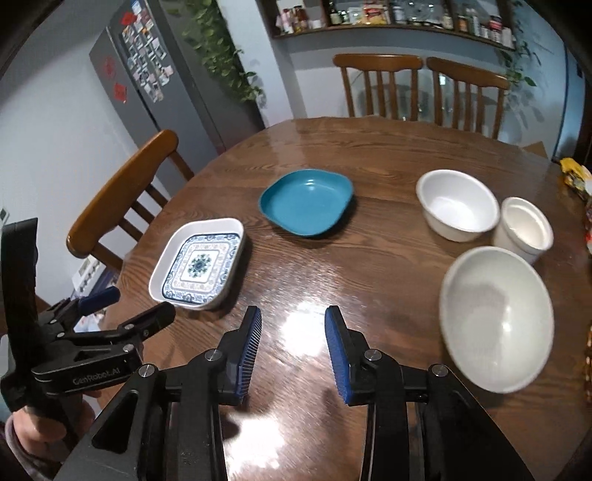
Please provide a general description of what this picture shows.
The picture shows a gripper's black jaws over a round wooden dining table set with several dishes and bowls, with wooden chairs and a refrigerator in the background.
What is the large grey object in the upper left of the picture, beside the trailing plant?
It is a refrigerator.
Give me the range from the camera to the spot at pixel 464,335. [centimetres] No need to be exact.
18
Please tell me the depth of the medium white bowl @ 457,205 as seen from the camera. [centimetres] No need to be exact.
27
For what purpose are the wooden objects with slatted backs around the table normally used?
They are normally used for sitting.
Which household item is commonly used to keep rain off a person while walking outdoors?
An umbrella.
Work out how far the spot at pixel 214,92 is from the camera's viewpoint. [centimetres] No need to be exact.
98
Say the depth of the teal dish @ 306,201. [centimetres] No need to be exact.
35
